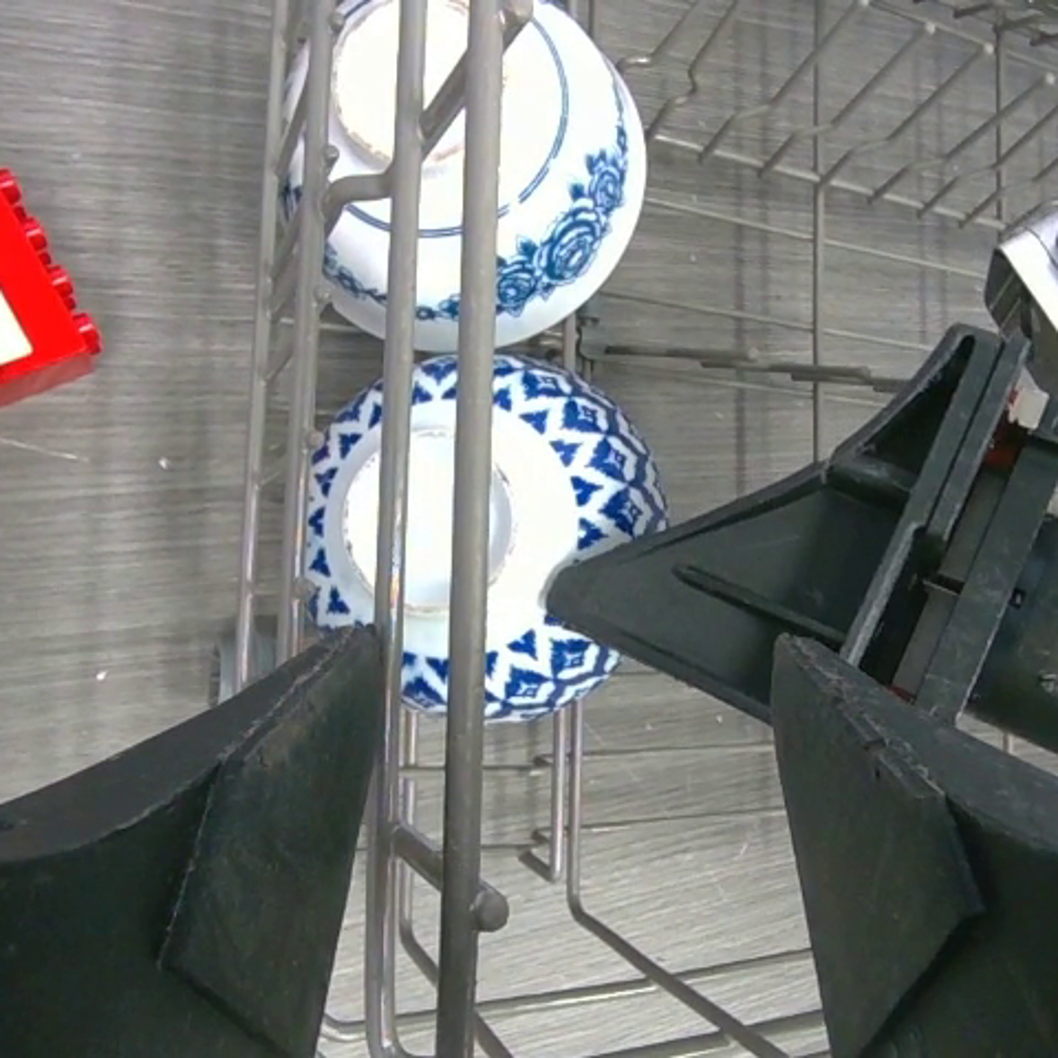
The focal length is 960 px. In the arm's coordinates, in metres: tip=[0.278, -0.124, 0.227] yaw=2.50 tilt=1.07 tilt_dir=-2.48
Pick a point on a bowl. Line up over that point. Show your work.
Bowl: pixel (580, 501)
Going straight down, the gripper lands at: (321, 656)
Error right in the picture ~ 0.043 m
Error up in the picture ~ 0.041 m
Picture right, in the arm's axes = (cos(yaw), sin(yaw)) = (cos(2.50), sin(2.50)) = (-0.801, 0.598)
Picture up, in the arm's axes = (-sin(yaw), cos(yaw)) = (-0.598, -0.801)
Move = error right * picture right + error up * picture up = 0.043 * (-0.801, 0.598) + 0.041 * (-0.598, -0.801) = (-0.059, -0.007) m
Goal = tip + move = (0.278, -0.124) + (-0.059, -0.007) = (0.219, -0.131) m
Length of the move = sqrt((-0.059)**2 + (-0.007)**2) = 0.059 m
Lined up before moving (within 0.02 m)? 0.059 >= 0.02, so no
